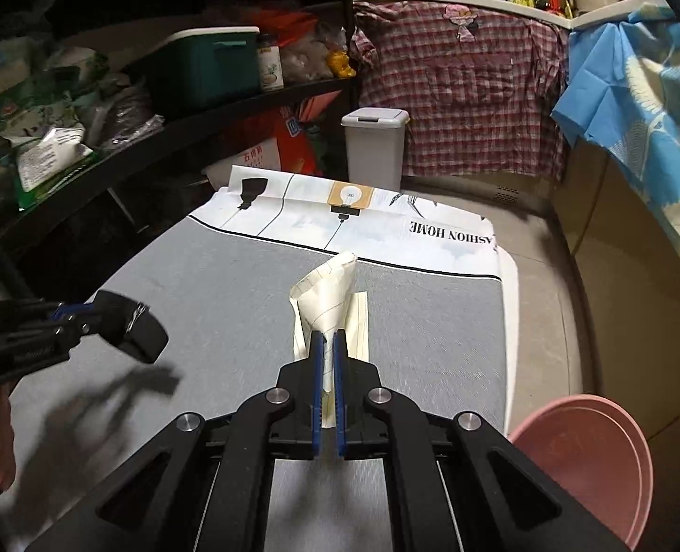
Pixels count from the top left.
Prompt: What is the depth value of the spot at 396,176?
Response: Looking through the camera, the spot at 396,176 is about 977 mm away.

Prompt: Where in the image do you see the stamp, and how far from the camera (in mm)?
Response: The camera can't see the stamp from here.

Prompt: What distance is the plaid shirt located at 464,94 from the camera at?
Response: The picture puts the plaid shirt located at 464,94 at a depth of 794 mm.

